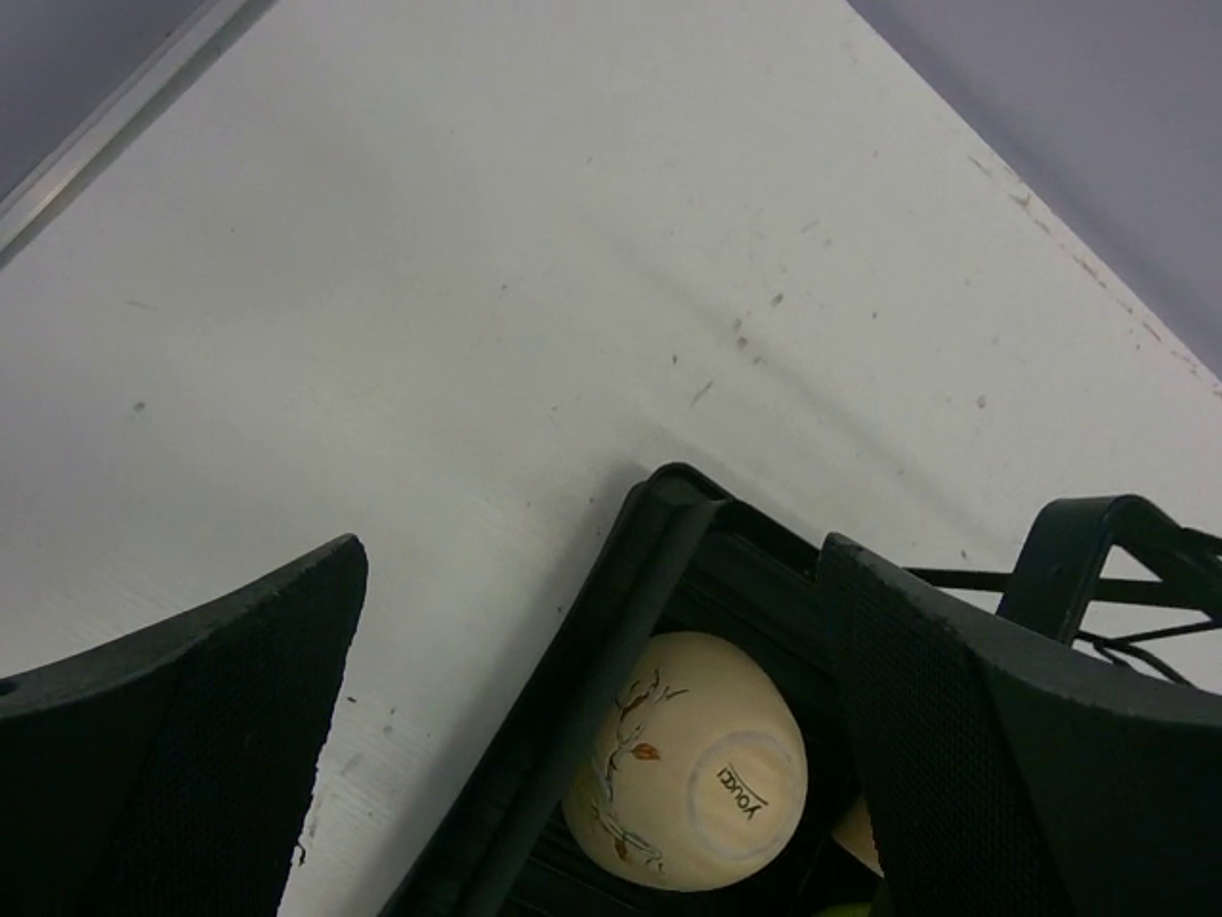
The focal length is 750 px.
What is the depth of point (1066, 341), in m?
0.522
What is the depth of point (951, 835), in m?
0.092
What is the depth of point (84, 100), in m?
0.354
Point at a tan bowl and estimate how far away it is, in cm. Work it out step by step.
Location: (684, 801)
Edges: (603, 724), (796, 820)
Size in pixels = sqrt((796 - 603)**2 + (820 - 724)**2) = 216 px
True size ~ 8.6 cm
Depth = focal length * true size / size in pixels = 750 * 8.6 / 216 = 29.9 cm
